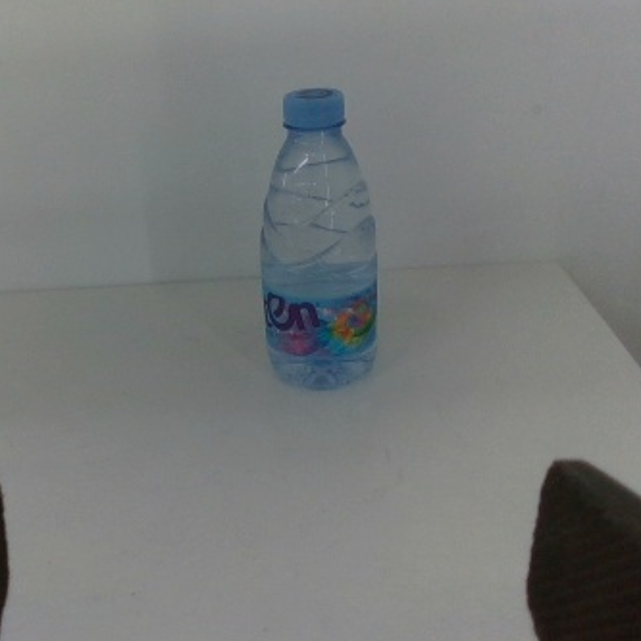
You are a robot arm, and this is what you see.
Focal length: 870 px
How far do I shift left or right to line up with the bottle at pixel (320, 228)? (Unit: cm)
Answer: 4.4 centimetres right
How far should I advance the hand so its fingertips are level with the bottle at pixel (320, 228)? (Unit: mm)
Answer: 346 millimetres
